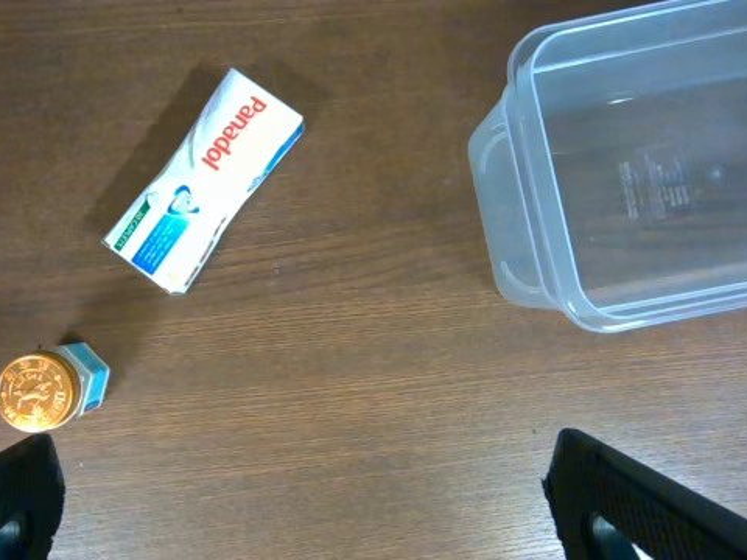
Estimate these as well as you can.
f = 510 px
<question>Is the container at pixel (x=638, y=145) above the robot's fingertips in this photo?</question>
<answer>Yes.</answer>
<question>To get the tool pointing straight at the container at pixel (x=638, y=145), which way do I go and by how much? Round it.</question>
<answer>The offset is 20 cm right and 1 cm up.</answer>
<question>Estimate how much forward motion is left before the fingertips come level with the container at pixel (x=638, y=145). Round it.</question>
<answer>25 cm from the fingertips.</answer>
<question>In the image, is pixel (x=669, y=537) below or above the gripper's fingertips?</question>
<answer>Pixel (x=669, y=537) appears below the gripper's fingertips in the image.</answer>
